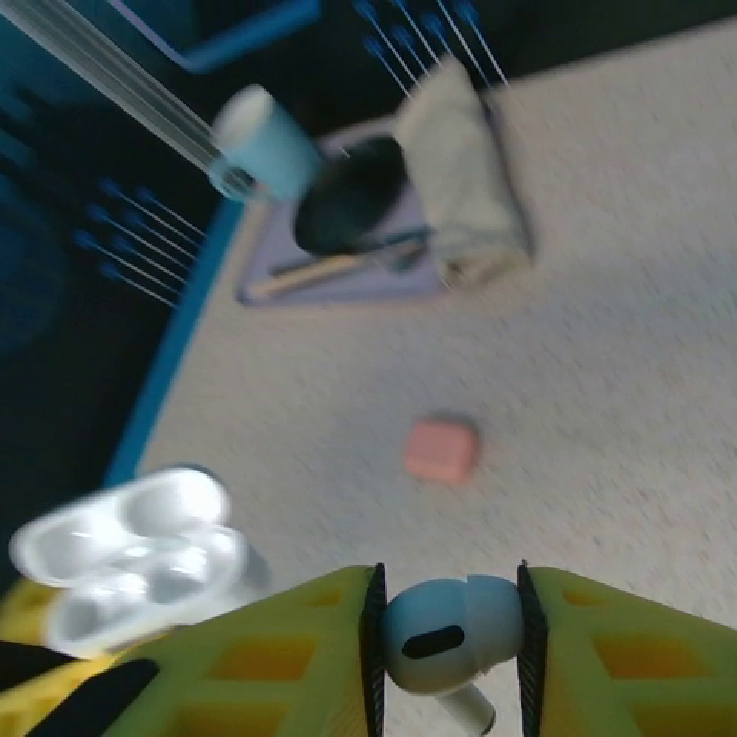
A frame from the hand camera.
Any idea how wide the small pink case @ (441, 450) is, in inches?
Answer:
2.3 inches
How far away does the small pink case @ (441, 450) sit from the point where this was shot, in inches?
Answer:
17.2 inches
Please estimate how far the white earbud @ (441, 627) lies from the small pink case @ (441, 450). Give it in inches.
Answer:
14.1 inches
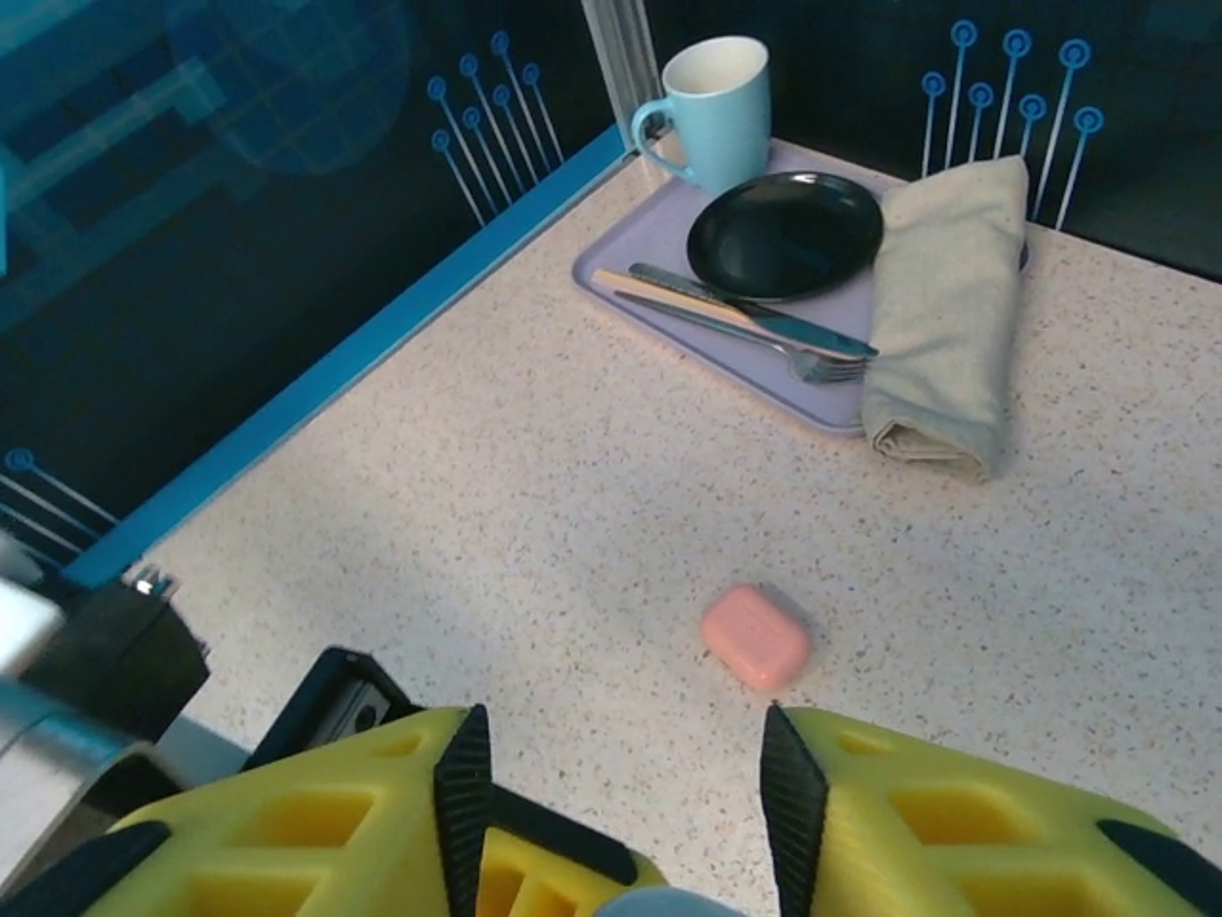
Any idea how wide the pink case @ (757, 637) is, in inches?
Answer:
2.3 inches
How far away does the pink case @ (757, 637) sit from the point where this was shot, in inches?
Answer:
16.1 inches
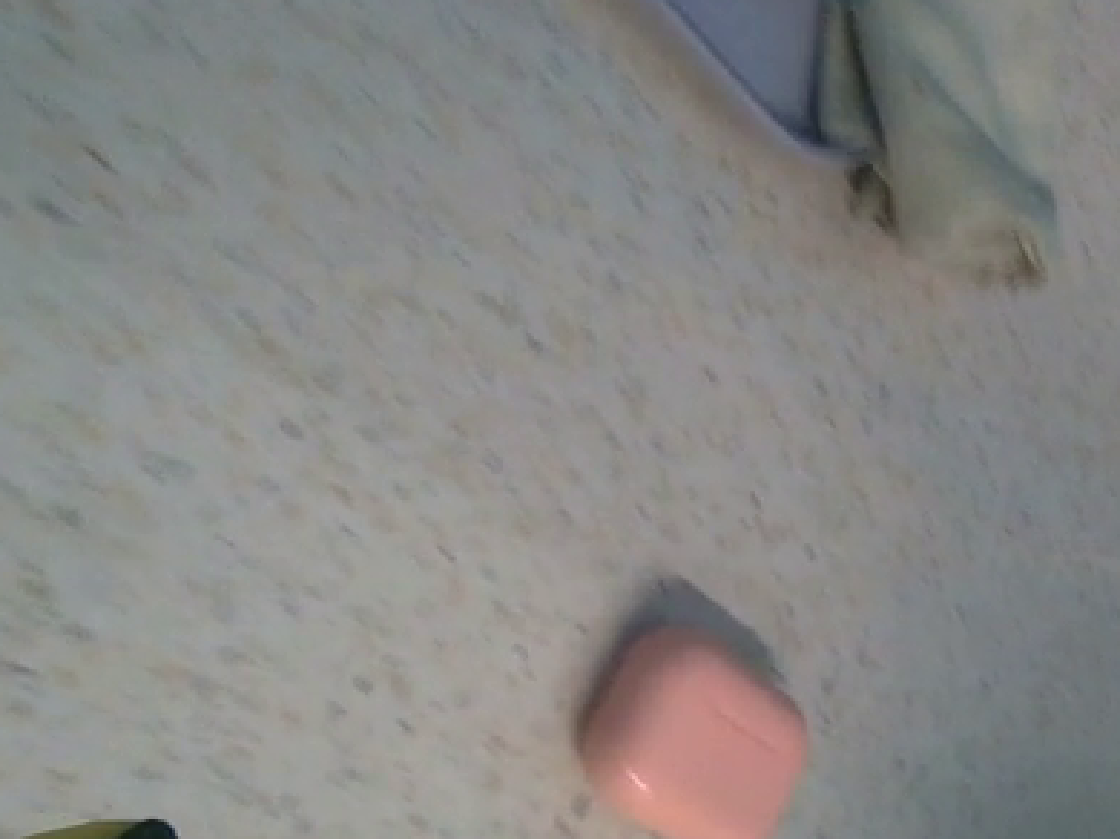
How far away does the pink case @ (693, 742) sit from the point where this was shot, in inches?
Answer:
9.9 inches
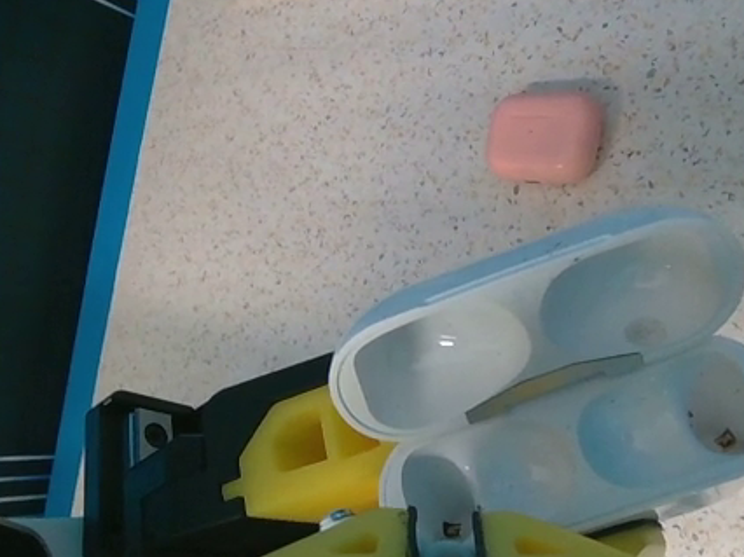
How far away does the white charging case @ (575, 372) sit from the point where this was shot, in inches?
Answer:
3.9 inches
